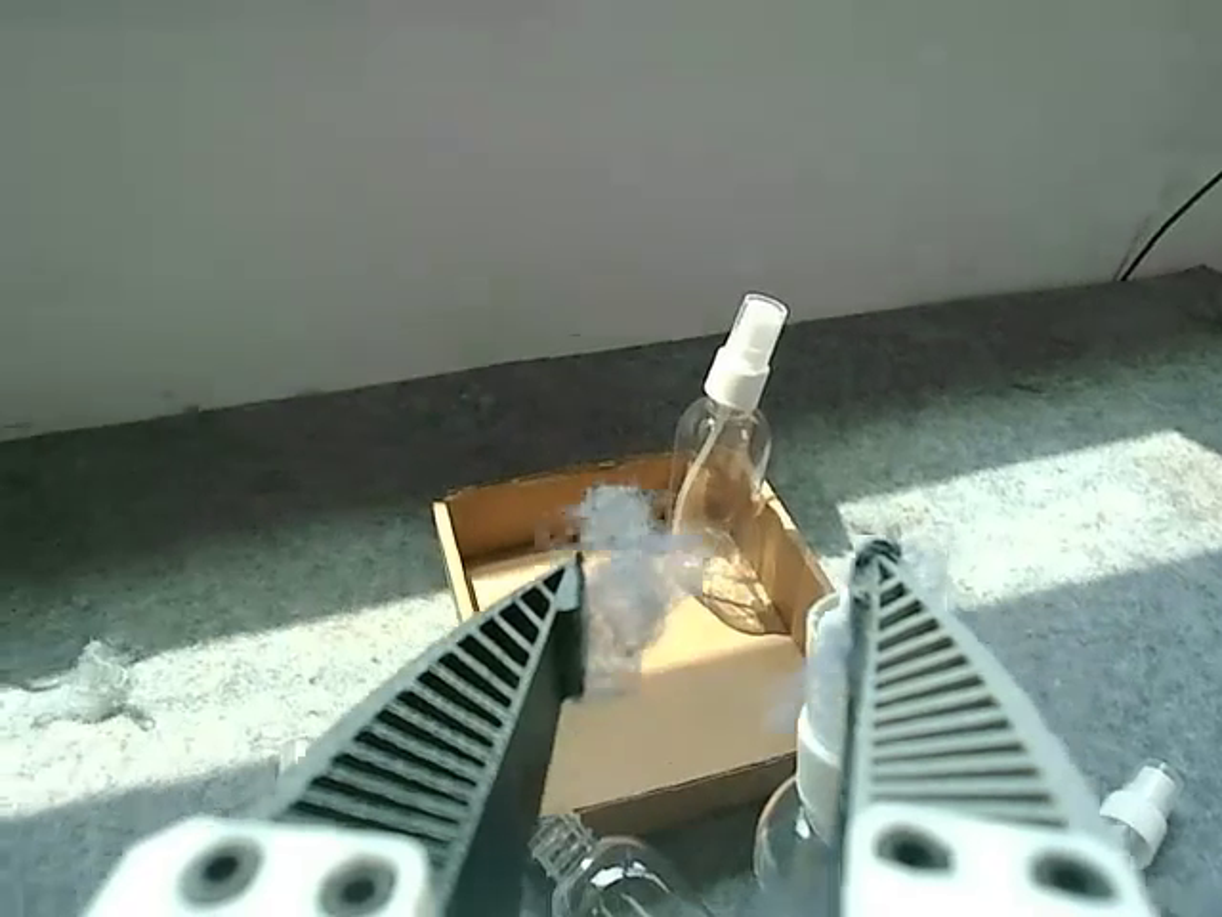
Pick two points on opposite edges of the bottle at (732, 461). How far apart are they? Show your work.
Real size ≈ 4.0 cm
Endpoints: (673, 458), (767, 464)
Apparent size = √((767 - 673)² + (464 - 458)²) = 94 px
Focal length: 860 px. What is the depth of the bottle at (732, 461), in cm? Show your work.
Distance = focal length × real size / apparent size = 860 × 4.0 / 94 = 36.6 cm
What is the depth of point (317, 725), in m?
0.348
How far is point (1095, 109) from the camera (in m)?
0.537
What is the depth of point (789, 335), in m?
0.567
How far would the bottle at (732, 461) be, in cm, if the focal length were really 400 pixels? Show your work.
Distance = focal length × real size / apparent size = 400 × 4.0 / 94 = 17.0 cm
